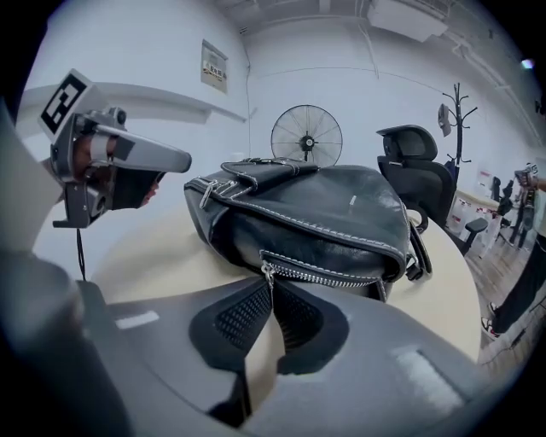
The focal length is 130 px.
> What's the camera depth reading for point (181, 186) (feet)? Answer in a sentence.
As far as I can tell, point (181, 186) is 3.0 ft from the camera.
> Depth reading at point (263, 183) (feet)? Answer in a sentence.
Point (263, 183) has a depth from the camera of 0.5 ft.
> Guess how far point (238, 130) is from the lens. In feet, please. Answer in a sentence.
Point (238, 130) lies at roughly 4.5 ft from the camera.
> What distance separates point (263, 183) from point (238, 130) (feet)? Answer in a sentence.
Point (263, 183) and point (238, 130) are 5.4 ft apart.
> Let me know the depth of point (238, 120). In feet, please. Answer in a sentence.
The depth of point (238, 120) is 4.4 ft.
> How far from the camera would you say point (317, 139) is (feet)? Answer in a sentence.
The camera is separated from point (317, 139) by 3.9 ft.
> Estimate depth: point (277, 140). In feet, please. Answer in a sentence.
The distance between the camera and point (277, 140) comes out to 4.3 ft.
> Please report the distance between the lens and point (252, 113). In feet, please. Answer in a sentence.
Looking through the camera, point (252, 113) is about 4.7 ft away.
